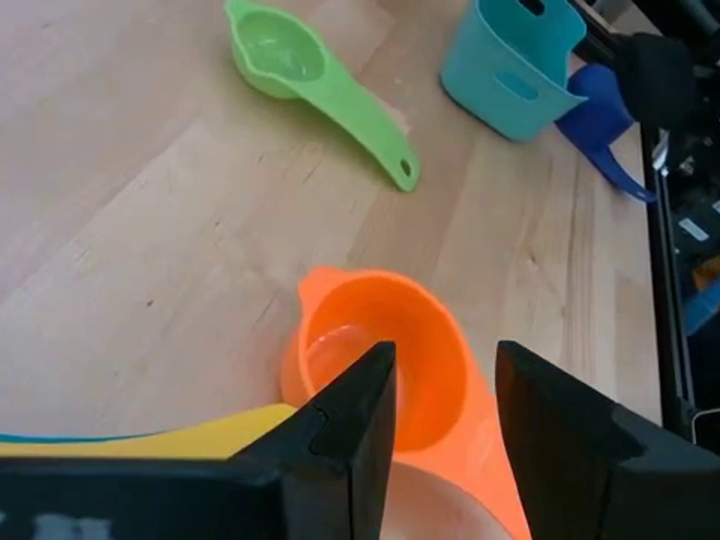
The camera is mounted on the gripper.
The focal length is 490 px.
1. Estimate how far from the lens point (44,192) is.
about 0.190 m
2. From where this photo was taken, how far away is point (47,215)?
about 0.186 m
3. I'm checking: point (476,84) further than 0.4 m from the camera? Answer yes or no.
no
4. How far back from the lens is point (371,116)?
about 0.278 m
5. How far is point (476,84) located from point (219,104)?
about 0.181 m
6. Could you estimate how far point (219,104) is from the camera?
about 0.251 m
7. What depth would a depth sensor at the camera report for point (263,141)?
about 0.253 m
